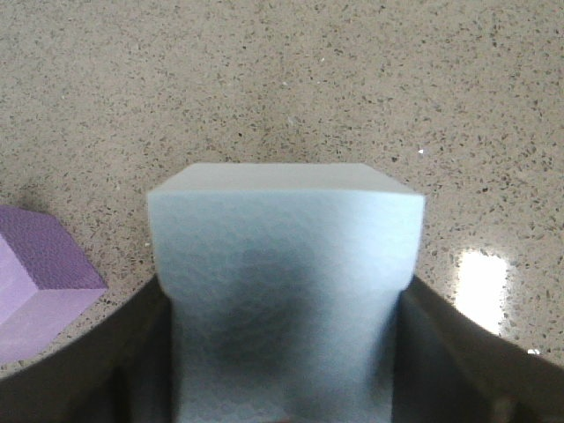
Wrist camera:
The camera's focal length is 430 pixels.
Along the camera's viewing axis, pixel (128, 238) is 26.3 cm out.
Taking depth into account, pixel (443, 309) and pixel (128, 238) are 21.5 cm apart.
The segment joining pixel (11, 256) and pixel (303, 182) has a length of 17.5 cm.
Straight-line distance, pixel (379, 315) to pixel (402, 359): 1.0 cm.
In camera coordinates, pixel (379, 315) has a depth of 9.8 cm.
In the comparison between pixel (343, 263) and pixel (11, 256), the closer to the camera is pixel (343, 263).
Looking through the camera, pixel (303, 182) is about 9.7 cm away.
